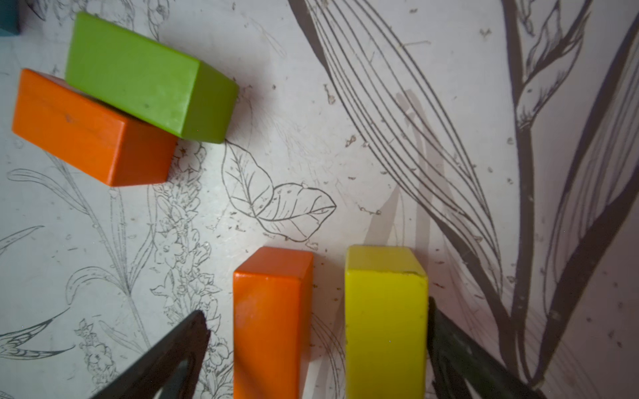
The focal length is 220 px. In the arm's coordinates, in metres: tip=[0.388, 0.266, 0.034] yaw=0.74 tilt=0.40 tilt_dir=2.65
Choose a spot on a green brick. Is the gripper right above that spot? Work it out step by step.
Green brick: at (151, 80)
Spot straight below the gripper: (322, 294)
Gap right in the picture ~ -0.067 m
Gap up in the picture ~ 0.093 m
Picture right, in the arm's axes = (cos(yaw), sin(yaw)) = (cos(0.74), sin(0.74)) = (0.738, 0.674)
Picture up, in the arm's axes = (-sin(yaw), cos(yaw)) = (-0.674, 0.738)
Move = gap right * picture right + gap up * picture up = -0.067 * (0.738, 0.674) + 0.093 * (-0.674, 0.738) = (-0.112, 0.023) m
Target = tip + move = (0.388, 0.266) + (-0.112, 0.023) = (0.276, 0.289) m
Distance to move = sqrt((-0.112)**2 + 0.023**2) = 0.114 m
Lined up (within 0.02 m)? 0.114 >= 0.02, so no
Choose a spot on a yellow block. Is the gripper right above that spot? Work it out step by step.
Yellow block: at (387, 280)
Spot straight below the gripper: (322, 294)
Gap right in the picture ~ 0.027 m
Gap up in the picture ~ 0.022 m
Picture right, in the arm's axes = (cos(yaw), sin(yaw)) = (cos(0.74), sin(0.74)) = (0.738, 0.674)
Picture up, in the arm's axes = (-sin(yaw), cos(yaw)) = (-0.674, 0.738)
Move = gap right * picture right + gap up * picture up = 0.027 * (0.738, 0.674) + 0.022 * (-0.674, 0.738) = (0.005, 0.034) m
Target = tip + move = (0.388, 0.266) + (0.005, 0.034) = (0.393, 0.300) m
Distance to move = sqrt(0.005**2 + 0.034**2) = 0.034 m
Lined up (within 0.02 m)? 0.034 >= 0.02, so no
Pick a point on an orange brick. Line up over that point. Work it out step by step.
Orange brick: at (120, 150)
Spot straight below the gripper: (322, 294)
Gap right in the picture ~ -0.085 m
Gap up in the picture ~ 0.067 m
Picture right, in the arm's axes = (cos(yaw), sin(yaw)) = (cos(0.74), sin(0.74)) = (0.738, 0.674)
Picture up, in the arm's axes = (-sin(yaw), cos(yaw)) = (-0.674, 0.738)
Move = gap right * picture right + gap up * picture up = -0.085 * (0.738, 0.674) + 0.067 * (-0.674, 0.738) = (-0.108, -0.008) m
Target = tip + move = (0.388, 0.266) + (-0.108, -0.008) = (0.280, 0.258) m
Distance to move = sqrt((-0.108)**2 + (-0.008)**2) = 0.108 m
Lined up already (within 0.02 m)? 0.108 >= 0.02, so no
